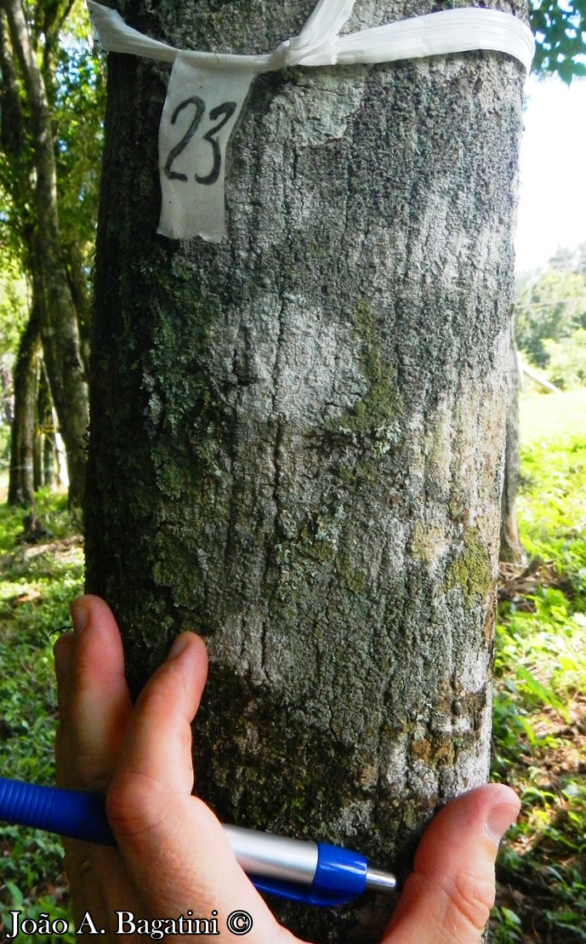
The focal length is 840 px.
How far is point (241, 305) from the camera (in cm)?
24.1
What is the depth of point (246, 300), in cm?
24.1
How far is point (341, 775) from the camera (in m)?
0.248
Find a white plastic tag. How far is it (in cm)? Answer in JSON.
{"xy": [198, 145], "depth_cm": 24.3}
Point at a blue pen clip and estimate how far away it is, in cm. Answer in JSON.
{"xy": [326, 879], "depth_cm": 23.3}
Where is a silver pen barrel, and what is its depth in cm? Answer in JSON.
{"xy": [290, 859], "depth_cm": 23.5}
